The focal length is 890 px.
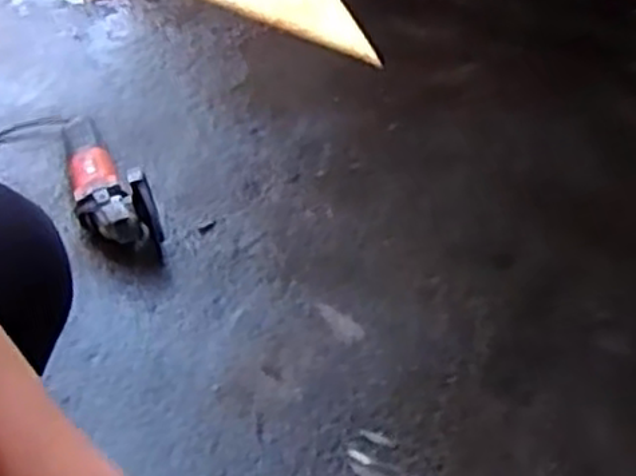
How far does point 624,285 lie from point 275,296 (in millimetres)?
443

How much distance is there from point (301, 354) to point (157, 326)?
0.567 feet

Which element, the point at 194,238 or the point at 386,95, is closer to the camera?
the point at 194,238

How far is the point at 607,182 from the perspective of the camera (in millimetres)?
1356

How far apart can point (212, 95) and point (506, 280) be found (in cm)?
55.6

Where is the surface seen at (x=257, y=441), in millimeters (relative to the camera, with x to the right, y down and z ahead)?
(-64, 212, 944)

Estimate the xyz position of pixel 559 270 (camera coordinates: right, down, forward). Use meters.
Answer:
(0.307, 0.040, 1.191)

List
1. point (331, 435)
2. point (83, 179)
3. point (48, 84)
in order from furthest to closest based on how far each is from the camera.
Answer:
point (48, 84) > point (83, 179) > point (331, 435)

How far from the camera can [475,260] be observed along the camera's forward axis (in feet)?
3.891

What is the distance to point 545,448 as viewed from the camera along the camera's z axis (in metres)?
0.971

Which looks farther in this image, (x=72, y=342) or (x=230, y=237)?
(x=230, y=237)

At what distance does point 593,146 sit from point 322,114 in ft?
1.363

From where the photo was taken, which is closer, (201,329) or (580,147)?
(201,329)

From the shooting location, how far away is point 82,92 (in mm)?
1381

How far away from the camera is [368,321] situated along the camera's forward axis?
1.092 m

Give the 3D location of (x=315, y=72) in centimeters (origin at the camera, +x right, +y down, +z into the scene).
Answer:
(-0.4, -28.3, 151.0)

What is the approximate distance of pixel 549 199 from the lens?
129.7 cm

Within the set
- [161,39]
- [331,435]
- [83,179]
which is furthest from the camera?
[161,39]

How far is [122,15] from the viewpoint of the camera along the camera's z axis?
1586 mm

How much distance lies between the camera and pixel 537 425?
0.997 metres

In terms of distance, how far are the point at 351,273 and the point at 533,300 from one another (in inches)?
8.81

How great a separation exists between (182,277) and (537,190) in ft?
1.749

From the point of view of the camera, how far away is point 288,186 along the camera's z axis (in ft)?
4.185
